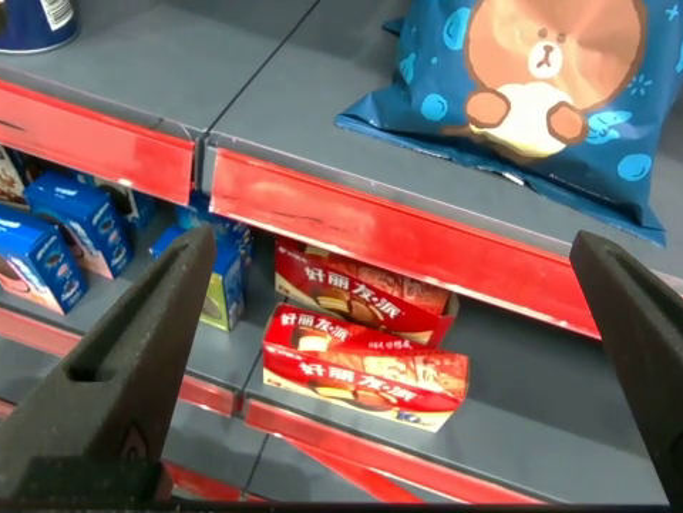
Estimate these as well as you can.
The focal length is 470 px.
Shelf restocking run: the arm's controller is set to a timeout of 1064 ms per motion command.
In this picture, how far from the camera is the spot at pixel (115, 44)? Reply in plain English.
The spot at pixel (115, 44) lies at roughly 32.3 cm from the camera.
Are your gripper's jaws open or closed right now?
My gripper's jaws are open.
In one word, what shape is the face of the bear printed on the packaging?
Round
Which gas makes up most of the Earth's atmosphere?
Nitrogen makes up most of the Earth's atmosphere.
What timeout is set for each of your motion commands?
The timeout is 1064 ms per motion command.
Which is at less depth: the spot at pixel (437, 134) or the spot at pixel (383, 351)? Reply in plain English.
Of the spot at pixel (437, 134) and the spot at pixel (383, 351), nearest the camera position is the spot at pixel (437, 134).
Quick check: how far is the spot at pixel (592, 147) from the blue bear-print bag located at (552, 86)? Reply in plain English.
The 3D distance between the spot at pixel (592, 147) and the blue bear-print bag located at (552, 86) comes to 4.1 cm.
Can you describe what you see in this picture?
Two dark gripper jaws frame grey store shelves with red edge strips, holding red boxes with Chinese writing, some small blue boxes and a blue bag with a cartoon bear on it.
